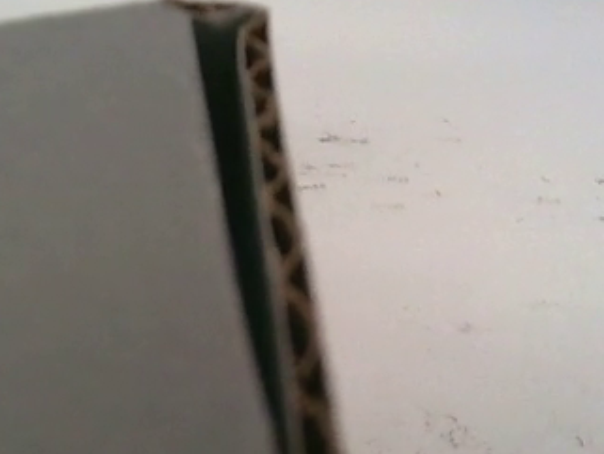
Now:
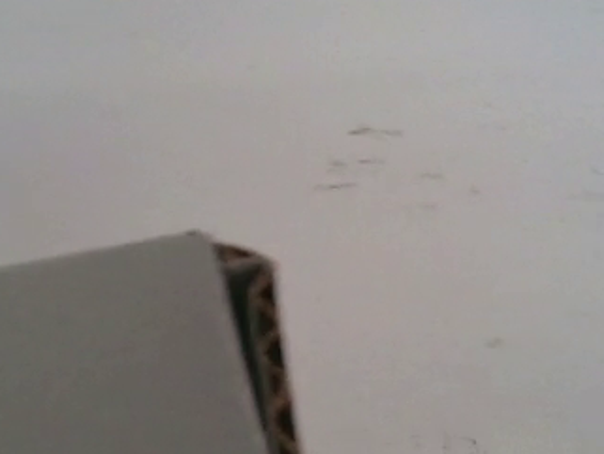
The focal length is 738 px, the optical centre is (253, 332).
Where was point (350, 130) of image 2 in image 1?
[319, 138]
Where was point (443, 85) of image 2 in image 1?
[402, 102]
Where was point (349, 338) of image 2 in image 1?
[329, 323]
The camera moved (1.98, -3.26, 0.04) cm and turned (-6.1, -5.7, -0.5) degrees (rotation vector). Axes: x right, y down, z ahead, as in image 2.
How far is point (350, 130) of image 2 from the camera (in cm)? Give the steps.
Match in image 1: (319, 138)
Lens distortion: small
Corrected for the turn = (319, 138) rotated by (6.1, 5.7, 0.5) degrees = (400, 49)
Disparity in y = 49 - 130 = -81 px
Pixels from centre = 49 - 332 = -283 px
Depth = (focal length * move down - pixels from centre * move ahead) / disparity = (738 * (-3.26) - (-283) * 0.04) / (-81) = (-2405.88 - (-11.32)) / (-81) = -2394.56 / (-81) = 29.6 cm
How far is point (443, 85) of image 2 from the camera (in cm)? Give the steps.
Match in image 1: (402, 102)
Lens distortion: small
Corrected for the turn = (402, 102) rotated by (6.1, 5.7, 0.5) degrees = (491, 7)
Disparity in y = 7 - 85 = -78 px
Pixels from centre = 7 - 332 = -325 px
Depth = (focal length * move down - pixels from centre * move ahead) / disparity = (738 * (-3.26) - (-325) * 0.04) / (-78) = (-2405.88 - (-13)) / (-78) = -2392.88 / (-78) = 30.7 cm
